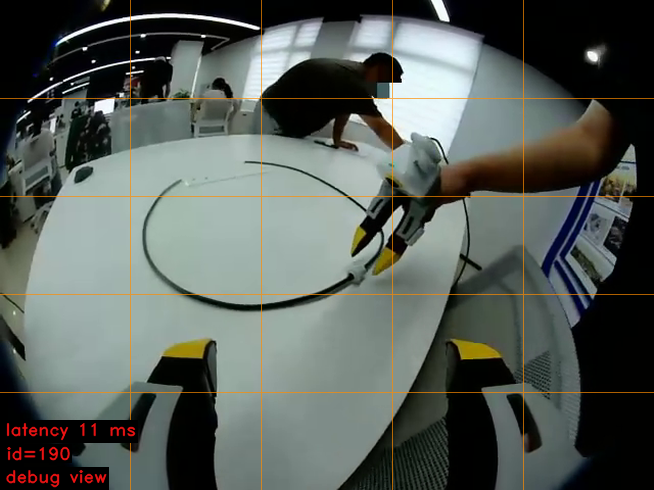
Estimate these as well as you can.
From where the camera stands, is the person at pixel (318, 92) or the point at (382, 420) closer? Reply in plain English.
Of the person at pixel (318, 92) and the point at (382, 420), the camera is closer to the point at (382, 420).
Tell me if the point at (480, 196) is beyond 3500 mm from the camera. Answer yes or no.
no
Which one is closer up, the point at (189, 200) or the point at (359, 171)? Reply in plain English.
Comparing the point at (189, 200) and the point at (359, 171), the smaller distance from the camera belongs to the point at (189, 200).
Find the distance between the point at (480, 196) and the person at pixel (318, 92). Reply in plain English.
The straight-line distance between the point at (480, 196) and the person at pixel (318, 92) is 1952 mm.
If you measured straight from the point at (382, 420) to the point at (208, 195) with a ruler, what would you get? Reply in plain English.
The straight-line distance between the point at (382, 420) and the point at (208, 195) is 504 mm.
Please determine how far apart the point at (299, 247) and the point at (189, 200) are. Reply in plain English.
Going straight from the point at (299, 247) to the point at (189, 200) covers 266 mm.
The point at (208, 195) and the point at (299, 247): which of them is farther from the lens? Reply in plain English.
Between the point at (208, 195) and the point at (299, 247), the more distant from the lens is the point at (208, 195).
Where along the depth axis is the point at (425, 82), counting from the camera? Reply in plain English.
The point at (425, 82) is at a depth of 1792 mm.
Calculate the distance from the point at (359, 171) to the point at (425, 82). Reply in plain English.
The estimated distance from the point at (425, 82) to the point at (359, 171) is 2065 mm.
